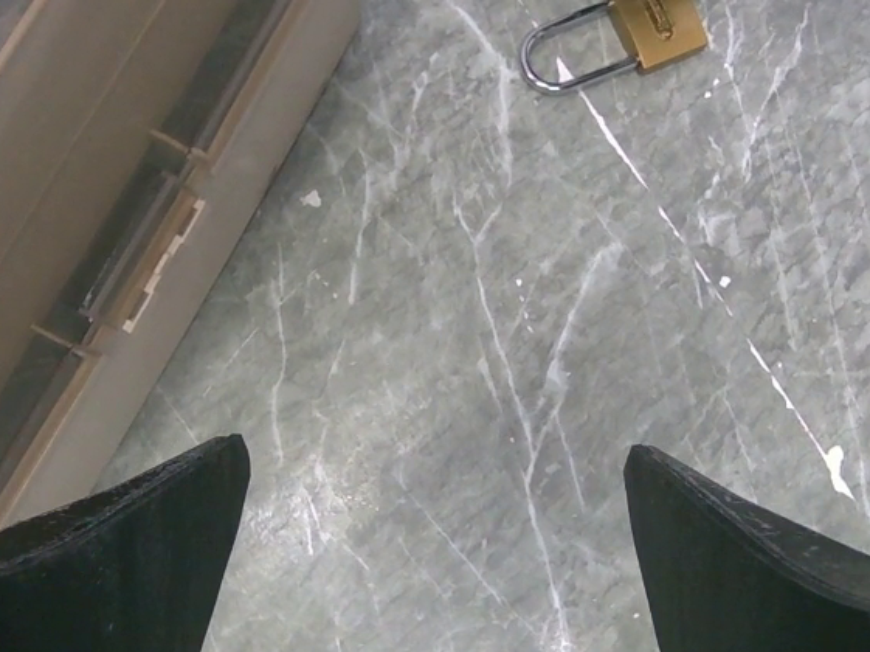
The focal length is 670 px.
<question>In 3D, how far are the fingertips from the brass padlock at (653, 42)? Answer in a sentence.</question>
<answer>Measured at the fingertips, my distance to the brass padlock at (653, 42) is 37.3 centimeters.</answer>
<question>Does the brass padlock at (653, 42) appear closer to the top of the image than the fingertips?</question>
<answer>Yes.</answer>
